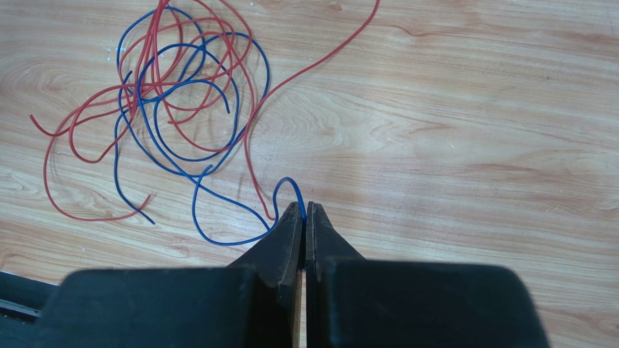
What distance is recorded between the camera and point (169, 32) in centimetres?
25.2

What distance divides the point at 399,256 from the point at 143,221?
206 mm

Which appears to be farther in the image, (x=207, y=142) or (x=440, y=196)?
(x=207, y=142)

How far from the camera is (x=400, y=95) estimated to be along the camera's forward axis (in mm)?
230

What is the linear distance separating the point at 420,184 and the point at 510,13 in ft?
0.426

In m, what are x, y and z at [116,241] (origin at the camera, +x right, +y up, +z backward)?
(-0.164, -0.057, -0.267)

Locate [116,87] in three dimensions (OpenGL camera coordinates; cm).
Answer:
(-15.9, 7.2, -26.0)

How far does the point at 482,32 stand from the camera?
0.221 meters

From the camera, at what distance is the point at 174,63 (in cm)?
25.2

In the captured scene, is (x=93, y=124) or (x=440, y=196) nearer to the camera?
(x=440, y=196)

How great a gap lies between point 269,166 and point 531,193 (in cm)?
18.6

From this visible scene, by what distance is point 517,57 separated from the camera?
8.59 inches

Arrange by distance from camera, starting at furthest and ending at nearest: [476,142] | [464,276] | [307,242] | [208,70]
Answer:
1. [208,70]
2. [476,142]
3. [307,242]
4. [464,276]

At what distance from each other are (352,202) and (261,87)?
0.363ft

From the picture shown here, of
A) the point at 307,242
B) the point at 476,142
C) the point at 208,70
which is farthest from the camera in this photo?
the point at 208,70

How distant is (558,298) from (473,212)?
0.081 meters

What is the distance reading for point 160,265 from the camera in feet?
0.861

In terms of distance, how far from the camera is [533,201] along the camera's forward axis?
0.221 metres

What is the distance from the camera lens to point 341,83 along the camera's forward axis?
0.235m

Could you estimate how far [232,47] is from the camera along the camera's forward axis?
0.245 meters

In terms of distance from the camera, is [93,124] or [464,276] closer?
[464,276]

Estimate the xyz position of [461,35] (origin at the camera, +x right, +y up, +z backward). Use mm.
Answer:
(105, 96, -222)

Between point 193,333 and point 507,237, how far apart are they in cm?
24.6
